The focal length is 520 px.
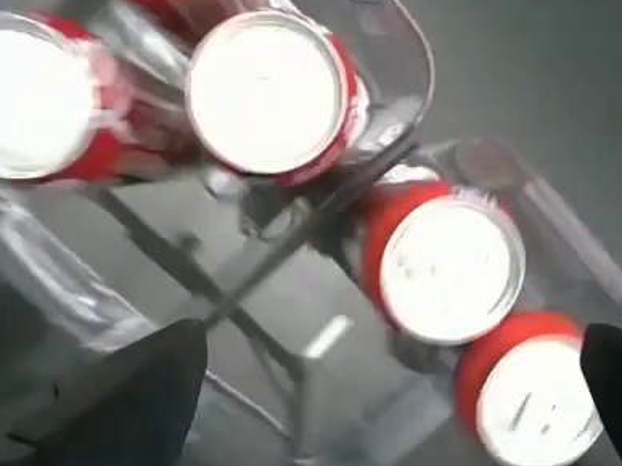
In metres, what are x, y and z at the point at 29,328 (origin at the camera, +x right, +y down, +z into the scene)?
(-0.168, 0.058, 0.322)

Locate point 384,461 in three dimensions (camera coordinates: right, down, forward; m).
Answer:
(0.050, 0.156, 0.346)

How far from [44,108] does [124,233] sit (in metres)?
0.14

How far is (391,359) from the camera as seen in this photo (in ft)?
1.10

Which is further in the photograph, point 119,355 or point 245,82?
point 245,82

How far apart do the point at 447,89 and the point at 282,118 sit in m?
0.16

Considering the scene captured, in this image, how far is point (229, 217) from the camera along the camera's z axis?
31.6 centimetres

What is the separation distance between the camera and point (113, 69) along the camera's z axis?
192 mm

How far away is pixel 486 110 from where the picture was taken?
314 mm

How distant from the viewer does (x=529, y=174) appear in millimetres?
320

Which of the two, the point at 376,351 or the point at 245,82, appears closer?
the point at 245,82

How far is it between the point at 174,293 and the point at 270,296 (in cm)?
5.8

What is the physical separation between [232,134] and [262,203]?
0.13 m

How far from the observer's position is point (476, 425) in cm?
19.7

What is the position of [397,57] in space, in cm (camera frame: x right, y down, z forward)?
(5.2, -10.4, 30.7)

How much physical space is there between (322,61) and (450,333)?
11.0 centimetres

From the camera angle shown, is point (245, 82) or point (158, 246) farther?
point (158, 246)

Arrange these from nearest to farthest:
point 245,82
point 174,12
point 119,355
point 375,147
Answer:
point 119,355 → point 245,82 → point 174,12 → point 375,147

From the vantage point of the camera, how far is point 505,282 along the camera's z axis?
7.58 inches

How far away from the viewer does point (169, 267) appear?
320 millimetres

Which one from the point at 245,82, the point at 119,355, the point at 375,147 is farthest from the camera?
the point at 375,147

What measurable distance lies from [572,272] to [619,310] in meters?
0.04

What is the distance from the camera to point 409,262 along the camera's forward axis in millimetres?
191
